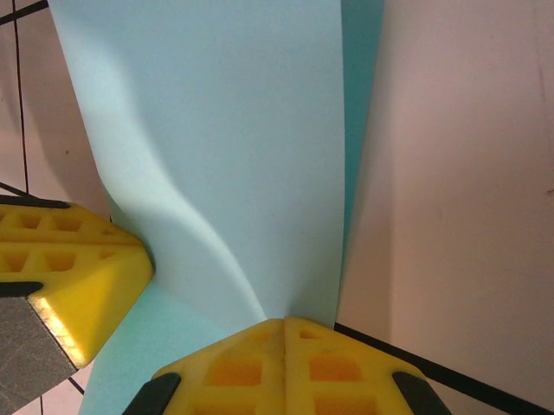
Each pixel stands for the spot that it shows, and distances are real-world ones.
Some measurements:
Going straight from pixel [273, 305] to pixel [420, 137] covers 59 millimetres.
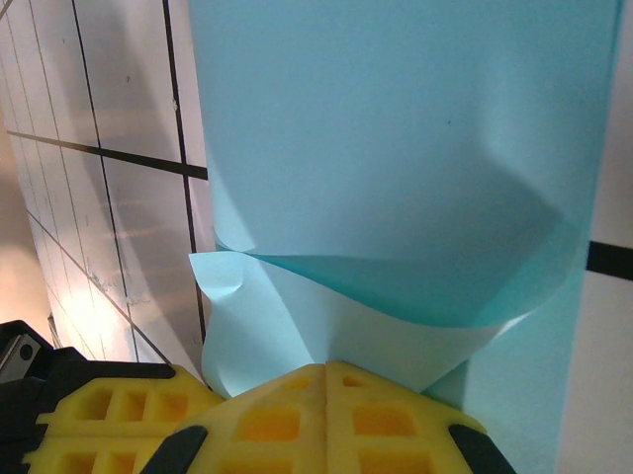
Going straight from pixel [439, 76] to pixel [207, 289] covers 96 millimetres.
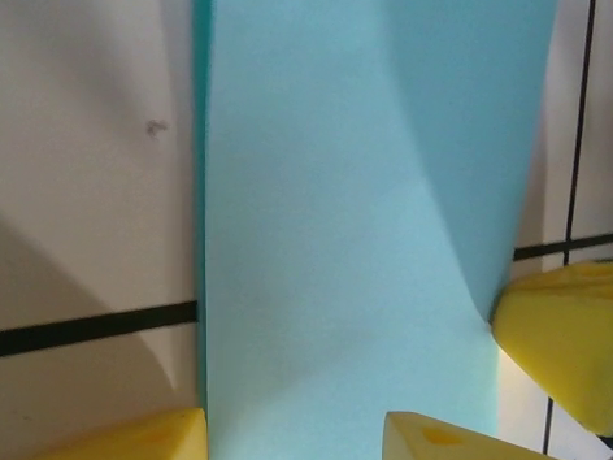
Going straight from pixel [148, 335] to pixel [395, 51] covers 77 millimetres.
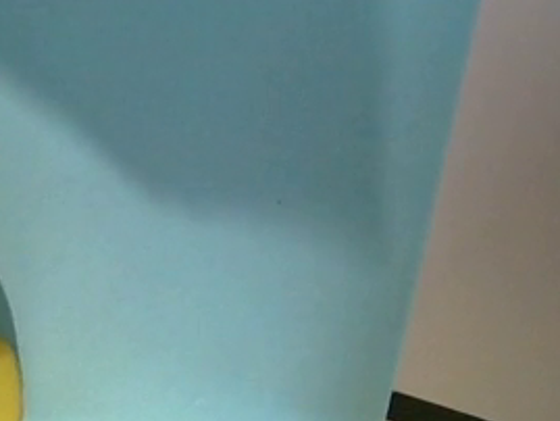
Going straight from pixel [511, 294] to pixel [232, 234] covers 32 millimetres.
